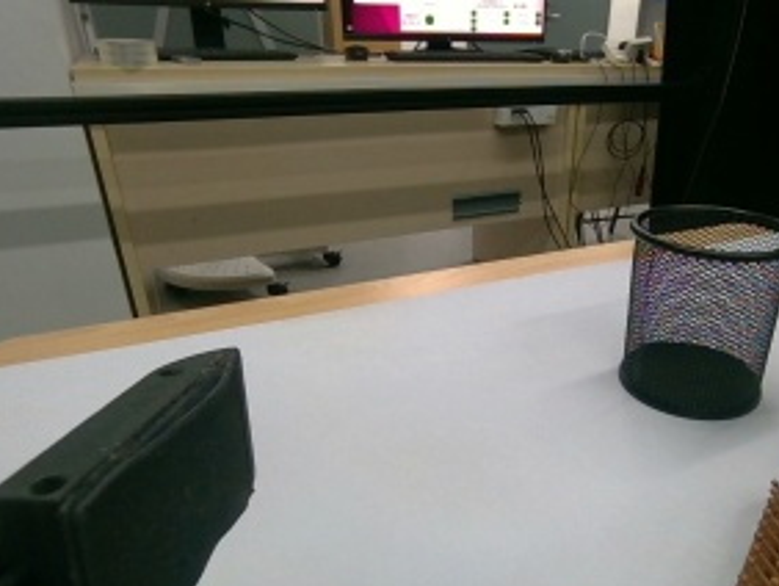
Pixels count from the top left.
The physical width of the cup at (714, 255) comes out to 2.9 in.
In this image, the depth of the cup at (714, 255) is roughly 11.5 in.
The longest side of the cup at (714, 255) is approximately 4.9 in.
